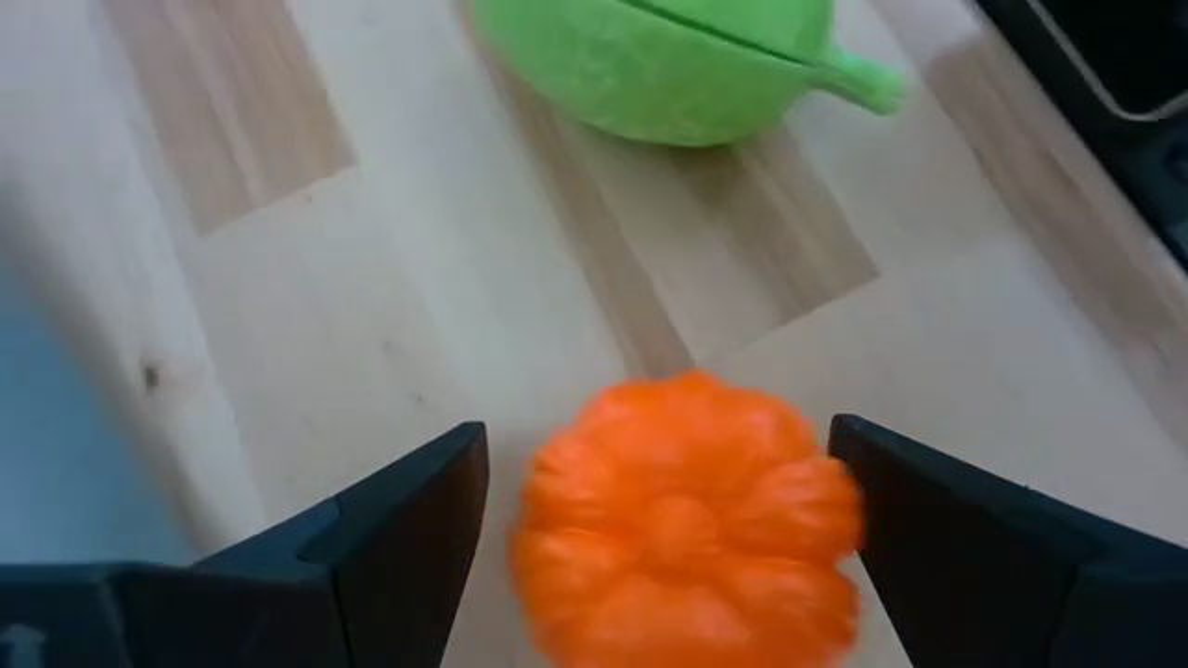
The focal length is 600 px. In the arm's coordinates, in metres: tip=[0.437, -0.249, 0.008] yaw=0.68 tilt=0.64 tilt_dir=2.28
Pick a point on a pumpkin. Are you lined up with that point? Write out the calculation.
Pumpkin: pixel (685, 511)
Spot straight below the gripper: (655, 445)
Gap right in the picture: about 0.003 m
Gap up in the picture: about -0.013 m
Picture right, in the arm's axes = (cos(yaw), sin(yaw)) = (cos(0.68), sin(0.68)) = (0.778, 0.629)
Picture up, in the arm's axes = (-sin(yaw), cos(yaw)) = (-0.629, 0.778)
Move = gap right * picture right + gap up * picture up = 0.003 * (0.778, 0.629) + (-0.013) * (-0.629, 0.778) = (0.011, -0.008) m
Goal = tip + move = (0.437, -0.249) + (0.011, -0.008) = (0.448, -0.257) m
Length of the move = sqrt(0.011^2 + (-0.008)^2) = 0.014 m
Lined up (within 0.02 m)? 0.014 < 0.02, so yes
